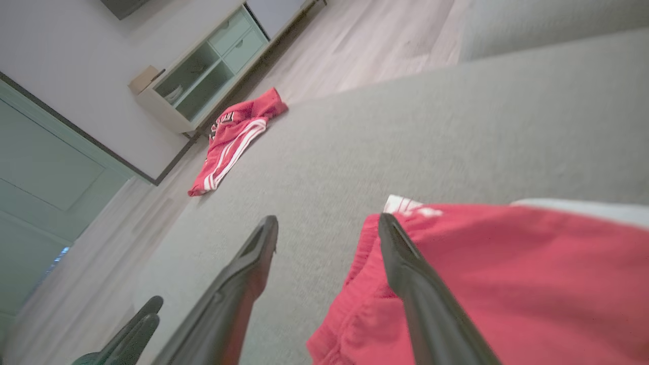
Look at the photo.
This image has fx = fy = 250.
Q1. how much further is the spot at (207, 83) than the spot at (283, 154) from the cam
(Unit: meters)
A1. 1.58

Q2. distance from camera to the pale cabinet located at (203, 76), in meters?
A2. 1.83

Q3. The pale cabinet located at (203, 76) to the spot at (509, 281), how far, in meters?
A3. 2.21

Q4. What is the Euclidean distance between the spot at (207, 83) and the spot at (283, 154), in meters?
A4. 2.01

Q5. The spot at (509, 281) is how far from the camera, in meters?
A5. 0.12

